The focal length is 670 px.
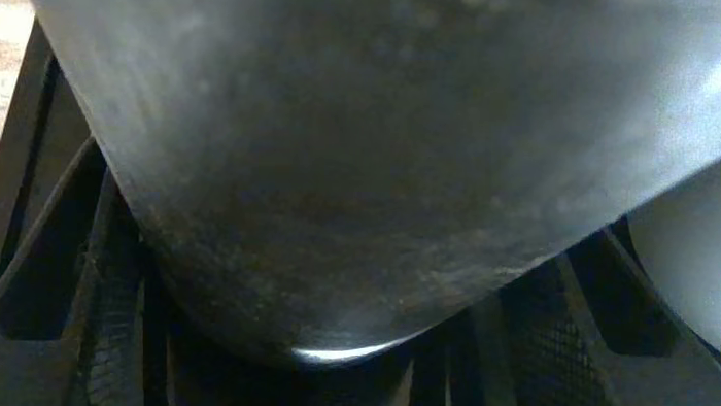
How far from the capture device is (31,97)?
0.141m

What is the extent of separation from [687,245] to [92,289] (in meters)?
0.113

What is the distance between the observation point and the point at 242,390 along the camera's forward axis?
0.127 m

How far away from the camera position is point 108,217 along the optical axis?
0.241 ft

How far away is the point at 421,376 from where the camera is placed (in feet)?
0.445

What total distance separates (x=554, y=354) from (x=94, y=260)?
5.1cm

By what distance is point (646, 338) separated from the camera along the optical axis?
0.249 feet

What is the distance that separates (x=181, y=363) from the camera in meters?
0.127

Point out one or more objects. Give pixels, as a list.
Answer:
- dark cup (341, 136)

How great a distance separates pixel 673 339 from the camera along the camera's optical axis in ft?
0.243

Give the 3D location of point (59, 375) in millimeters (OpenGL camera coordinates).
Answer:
(-28, -16, -60)

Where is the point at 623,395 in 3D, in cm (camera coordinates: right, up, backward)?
(2.4, -1.8, -6.8)

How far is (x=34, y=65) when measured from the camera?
0.478 feet
